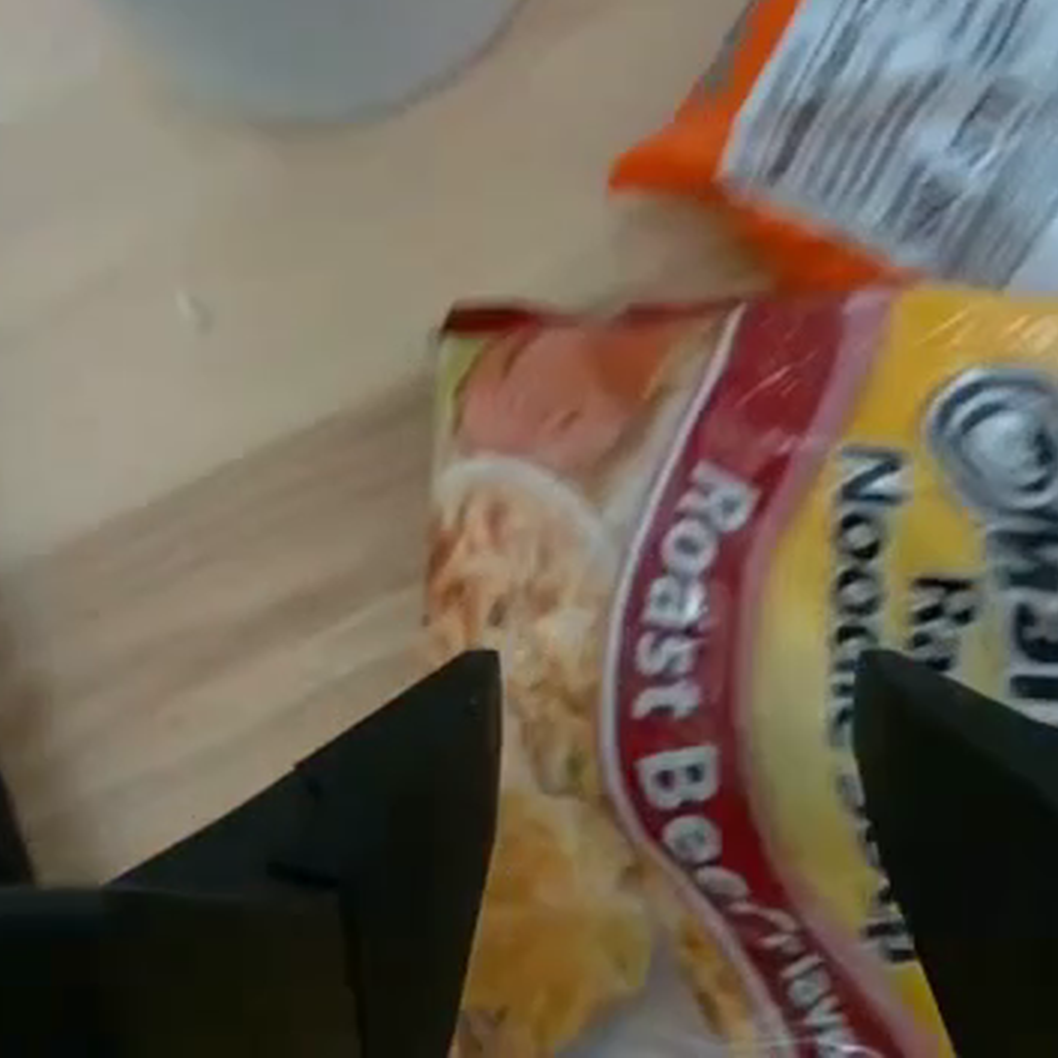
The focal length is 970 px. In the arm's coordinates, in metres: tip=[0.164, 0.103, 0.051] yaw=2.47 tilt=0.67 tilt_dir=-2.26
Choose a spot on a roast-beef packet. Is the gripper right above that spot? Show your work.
Roast-beef packet: pixel (774, 627)
Going straight down, the gripper lands at: (663, 718)
Offset right in the image: about 0.015 m
Offset up in the image: about 0.011 m
Image right, in the arm's axes = (cos(yaw), sin(yaw)) = (cos(2.47), sin(2.47)) = (-0.783, 0.622)
Image up, in the arm's axes = (-sin(yaw), cos(yaw)) = (-0.622, -0.783)
Move = offset right * image right + offset up * image up = 0.015 * (-0.783, 0.622) + 0.011 * (-0.622, -0.783) = (-0.019, 0.001) m
Target = tip + move = (0.164, 0.103) + (-0.019, 0.001) = (0.145, 0.104) m
Distance to move = sqrt((-0.019)^2 + 0.001^2) = 0.019 m
Lined up (within 0.02 m)? 0.019 < 0.02, so yes
